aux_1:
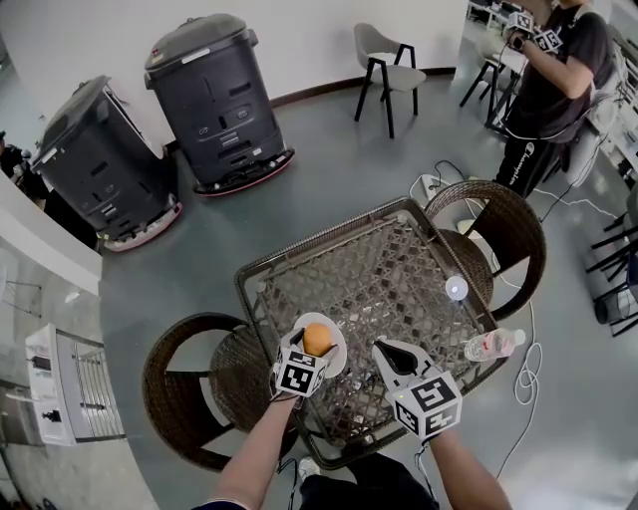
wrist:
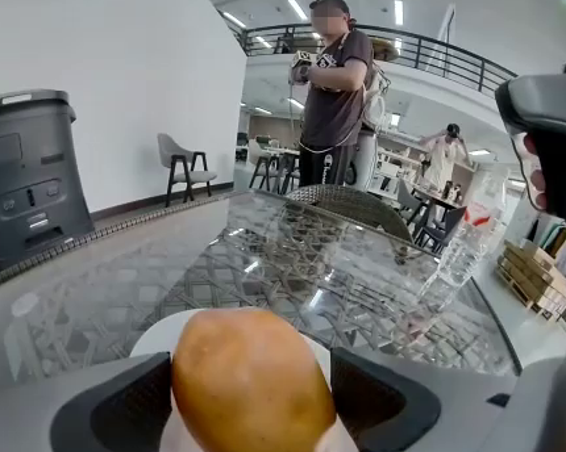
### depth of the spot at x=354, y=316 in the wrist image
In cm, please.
21.5 cm.

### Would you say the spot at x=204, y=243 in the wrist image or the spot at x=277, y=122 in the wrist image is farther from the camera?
The spot at x=277, y=122 in the wrist image.

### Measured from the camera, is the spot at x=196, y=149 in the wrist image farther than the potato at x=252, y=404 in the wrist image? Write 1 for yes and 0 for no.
1

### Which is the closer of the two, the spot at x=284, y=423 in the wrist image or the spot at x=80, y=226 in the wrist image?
The spot at x=284, y=423 in the wrist image.

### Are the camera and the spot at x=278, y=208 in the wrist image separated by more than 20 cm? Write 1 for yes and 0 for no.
1

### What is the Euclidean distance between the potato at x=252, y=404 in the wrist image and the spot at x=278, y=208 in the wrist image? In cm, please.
43.3 cm.

